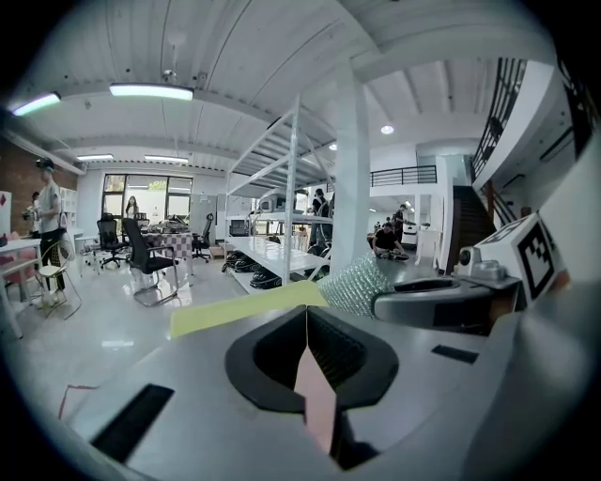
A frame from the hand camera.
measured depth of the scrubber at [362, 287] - 0.13 meters.
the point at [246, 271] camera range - 2.08 meters.
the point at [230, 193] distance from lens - 2.22 meters.
